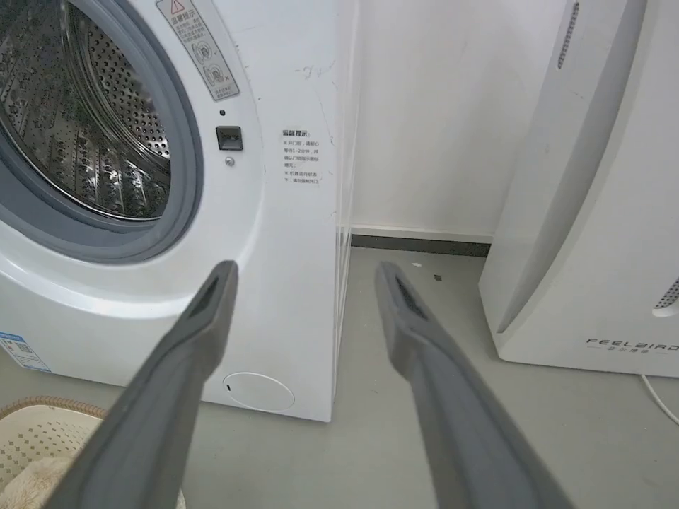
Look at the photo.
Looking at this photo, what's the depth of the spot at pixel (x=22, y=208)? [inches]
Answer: 15.7 in.
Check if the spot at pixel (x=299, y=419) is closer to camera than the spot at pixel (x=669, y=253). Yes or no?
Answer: No.
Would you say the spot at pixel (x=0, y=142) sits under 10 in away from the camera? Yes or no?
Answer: No.
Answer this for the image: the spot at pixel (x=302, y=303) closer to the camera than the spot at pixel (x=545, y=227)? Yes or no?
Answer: Yes.
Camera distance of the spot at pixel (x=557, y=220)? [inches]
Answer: 20.7 in.
